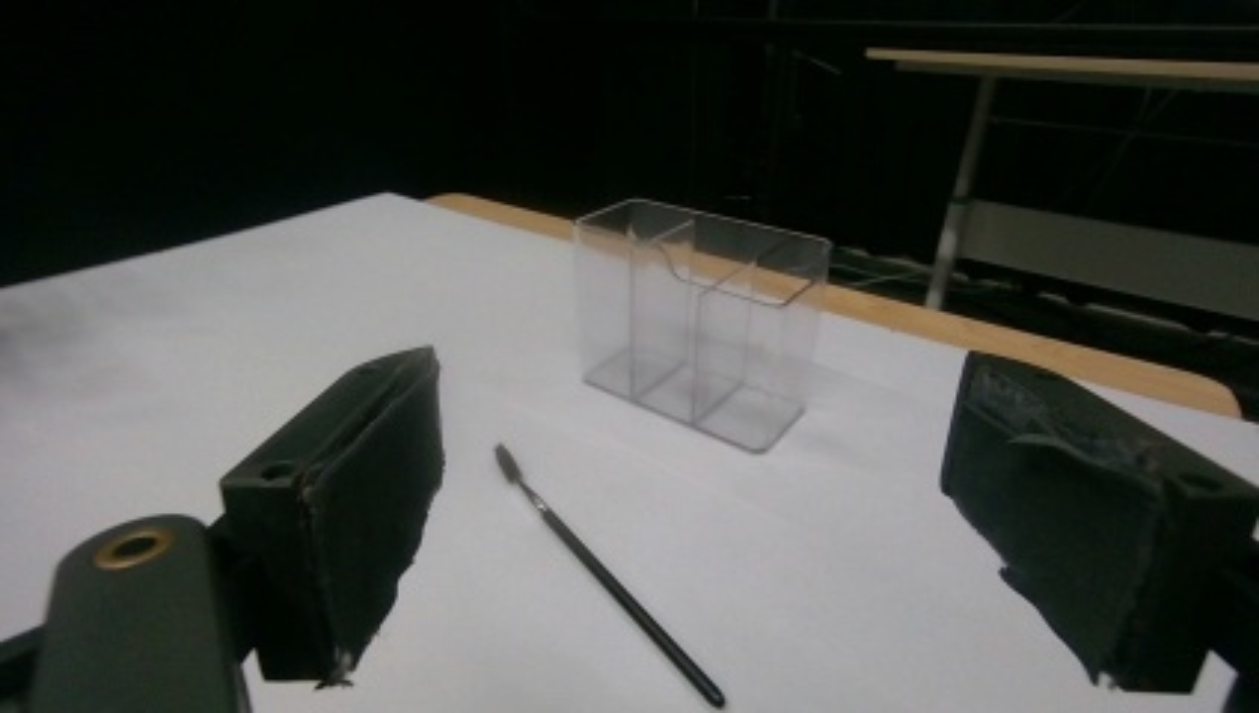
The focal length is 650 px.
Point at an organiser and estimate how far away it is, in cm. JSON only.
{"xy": [699, 322], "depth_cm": 32.1}
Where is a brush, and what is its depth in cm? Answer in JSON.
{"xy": [601, 574], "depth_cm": 26.5}
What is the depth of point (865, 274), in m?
2.145
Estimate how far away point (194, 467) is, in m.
0.328
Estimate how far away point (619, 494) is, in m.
0.312
